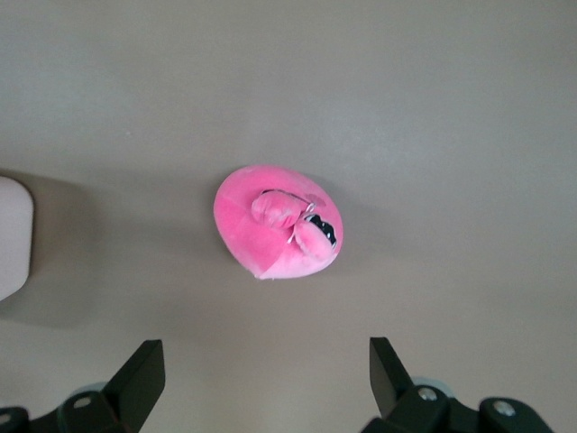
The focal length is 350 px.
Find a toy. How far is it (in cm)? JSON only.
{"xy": [279, 225], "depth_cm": 38.9}
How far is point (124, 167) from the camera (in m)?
0.552
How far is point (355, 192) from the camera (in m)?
0.554
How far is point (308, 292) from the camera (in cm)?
58.4
